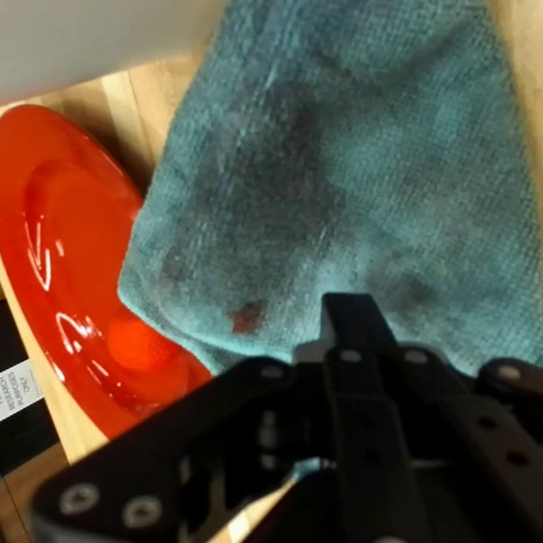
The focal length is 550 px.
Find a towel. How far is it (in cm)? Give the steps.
Pixel: (341, 181)
Opposite edges: (151, 184), (533, 190)
Span in pixels = √((533 - 151)² + (190 - 184)²) = 382 px
Real span ≈ 12.7 cm
Depth = focal length · real span / span in pixels = 550 · 12.7 / 382 = 18.3 cm
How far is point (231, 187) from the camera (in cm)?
16.6
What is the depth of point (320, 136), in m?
0.159
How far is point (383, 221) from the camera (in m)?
0.169
